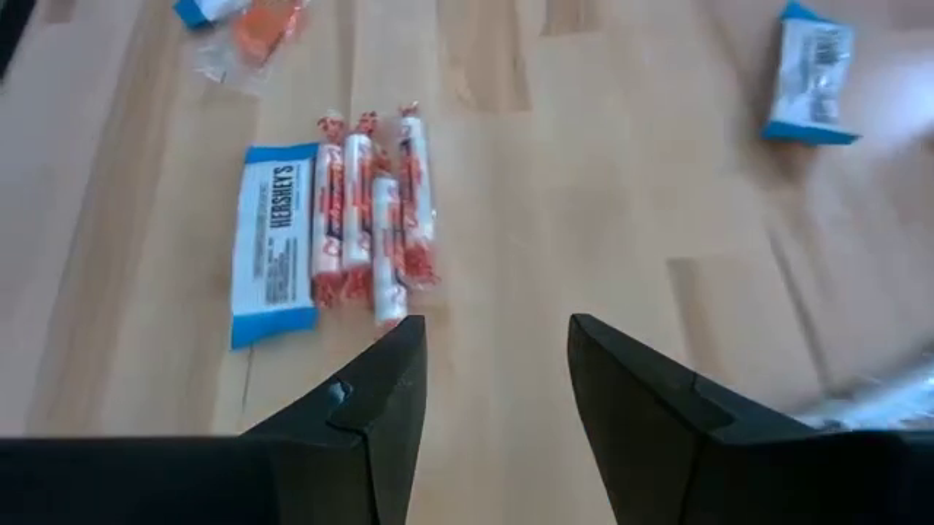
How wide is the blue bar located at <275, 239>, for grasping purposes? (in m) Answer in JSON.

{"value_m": 0.032}

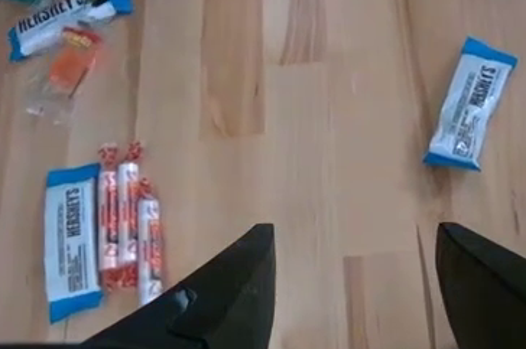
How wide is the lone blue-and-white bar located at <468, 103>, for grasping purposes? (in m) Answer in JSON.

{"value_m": 0.028}

